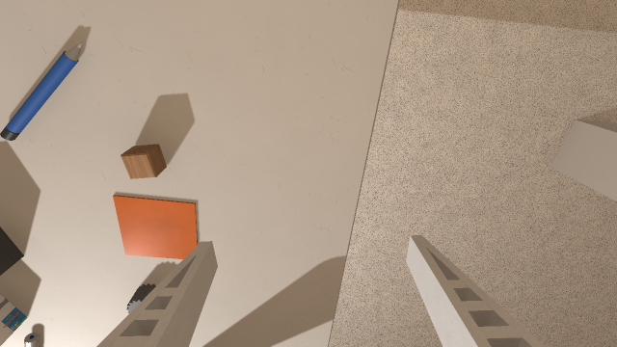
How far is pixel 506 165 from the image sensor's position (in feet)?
4.21

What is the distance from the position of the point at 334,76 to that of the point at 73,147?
0.25m

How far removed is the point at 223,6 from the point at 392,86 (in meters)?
1.00

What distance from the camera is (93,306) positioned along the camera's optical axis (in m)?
0.36

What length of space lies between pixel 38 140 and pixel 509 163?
158.4cm

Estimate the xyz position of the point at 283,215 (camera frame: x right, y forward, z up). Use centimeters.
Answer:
(-2.7, 30.1, -4.7)

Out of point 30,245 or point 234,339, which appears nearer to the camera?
point 30,245

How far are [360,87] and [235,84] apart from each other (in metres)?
0.11

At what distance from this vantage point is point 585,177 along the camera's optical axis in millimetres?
1131

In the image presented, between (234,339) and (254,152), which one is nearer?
(254,152)

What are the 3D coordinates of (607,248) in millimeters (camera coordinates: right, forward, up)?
(1742, 1565, -435)

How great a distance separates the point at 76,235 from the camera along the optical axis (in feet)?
0.99

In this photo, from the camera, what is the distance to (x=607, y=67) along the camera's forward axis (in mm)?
1091

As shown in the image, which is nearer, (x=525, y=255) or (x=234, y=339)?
(x=234, y=339)

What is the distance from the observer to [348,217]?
30.6 cm

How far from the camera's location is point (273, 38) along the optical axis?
0.22 metres

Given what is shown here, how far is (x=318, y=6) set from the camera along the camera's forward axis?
210 mm
